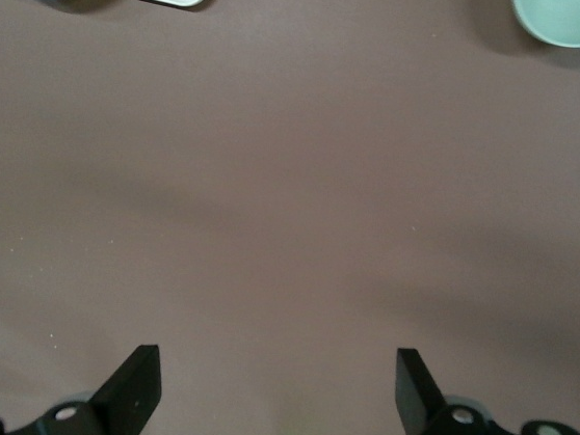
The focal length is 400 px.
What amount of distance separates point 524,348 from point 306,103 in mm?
397

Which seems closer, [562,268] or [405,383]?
[405,383]

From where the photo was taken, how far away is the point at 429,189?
0.455m

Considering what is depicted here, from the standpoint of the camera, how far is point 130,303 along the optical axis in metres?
0.589

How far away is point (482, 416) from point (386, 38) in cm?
40.7

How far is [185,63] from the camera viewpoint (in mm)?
482

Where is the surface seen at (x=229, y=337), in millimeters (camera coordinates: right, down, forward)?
(-85, 169, 569)

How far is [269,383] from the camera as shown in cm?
57.5

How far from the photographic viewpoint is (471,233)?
0.457 metres

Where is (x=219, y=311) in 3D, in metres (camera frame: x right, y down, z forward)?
(-0.096, 0.130, 0.561)

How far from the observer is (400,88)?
0.434m

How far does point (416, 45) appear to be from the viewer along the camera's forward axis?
41.9 cm

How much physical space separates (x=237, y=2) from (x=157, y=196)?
0.844 feet

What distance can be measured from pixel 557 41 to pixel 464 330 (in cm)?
33.5

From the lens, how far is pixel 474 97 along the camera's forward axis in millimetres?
419

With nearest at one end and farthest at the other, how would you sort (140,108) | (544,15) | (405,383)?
(405,383), (544,15), (140,108)

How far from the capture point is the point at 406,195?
462 millimetres

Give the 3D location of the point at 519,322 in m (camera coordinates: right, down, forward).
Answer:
(0.276, 0.127, 0.471)

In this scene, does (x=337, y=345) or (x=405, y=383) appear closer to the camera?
(x=405, y=383)

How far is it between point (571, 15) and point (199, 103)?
0.404 metres

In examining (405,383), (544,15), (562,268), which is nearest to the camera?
(405,383)

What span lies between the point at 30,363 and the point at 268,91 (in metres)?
0.584

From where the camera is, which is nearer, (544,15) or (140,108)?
(544,15)
